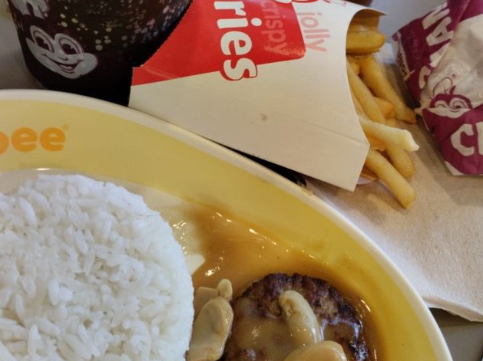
<question>What's the camera's distance to the red and white fries carton at (261, 74)? Tell me briefly.</question>
<answer>Roughly 0.328 m.</answer>
